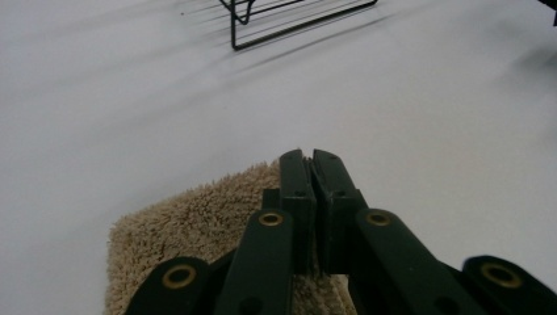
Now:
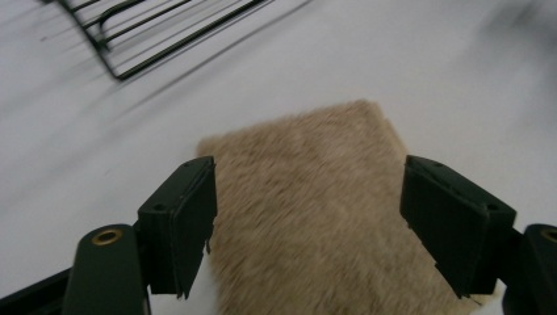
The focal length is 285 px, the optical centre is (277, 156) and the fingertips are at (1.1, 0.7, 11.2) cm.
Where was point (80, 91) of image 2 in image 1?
[207, 52]
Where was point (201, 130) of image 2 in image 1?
[292, 96]
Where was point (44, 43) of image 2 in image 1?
[182, 17]
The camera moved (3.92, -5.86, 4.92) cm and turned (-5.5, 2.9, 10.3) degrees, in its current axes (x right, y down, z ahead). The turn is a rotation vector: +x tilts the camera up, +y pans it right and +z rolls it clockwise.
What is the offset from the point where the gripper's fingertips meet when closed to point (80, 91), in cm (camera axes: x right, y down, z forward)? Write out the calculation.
Match in image 1: (207, 52)
Lens distortion: small
With the camera's turn undone = (207, 52) rotated by (5.5, -2.9, -10.3) degrees = (167, 35)
Disparity in x = 167 - 80 = 87 px
Pixels from centre = 167 - 277 = -110 px
Depth = (focal length * move right - pixels from centre * move ahead) / disparity = (285 * 3.92 - (-110) * 4.92) / 87 = (1117.2 - (-541.2)) / 87 = 1658.4 / 87 = 19.1 cm
Right of the camera ≈ -13.3 cm
Down from the camera ≈ -4.5 cm
Offset = (right, down, depth) - fingertips = (-13.3, -4.5, 19.1) - (1.1, 0.7, 11.2) = (-14.4, -5.2, 7.9) cm
Between the fingers? no
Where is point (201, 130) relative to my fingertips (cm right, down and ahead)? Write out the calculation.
Match in image 1: (292, 96)
Lens distortion: small
With the camera's turn undone = (292, 96) rotated by (5.5, -2.9, -10.3) degrees = (264, 66)
Disparity in y = 66 - 130 = -64 px
Pixels from centre = 66 - 156 = -90 px
Depth = (focal length * move down - pixels from centre * move ahead) / disparity = (285 * (-5.86) - (-90) * 4.92) / (-64) = (-1670.1 - (-442.8)) / (-64) = -1227.3 / (-64) = 19.2 cm
Right of the camera = (x - centre x) * depth / focal length = (201 - 277) * 19.2 / 285 = -5.1 cm
Down from the camera = (y - centre y) * depth / focal length = (130 - 156) * 19.2 / 285 = -1.8 cm
Offset = (right, down, depth) - fingertips = (-5.1, -1.8, 19.2) - (1.1, 0.7, 11.2) = (-6.2, -2.5, 8.0) cm
Between the fingers? no
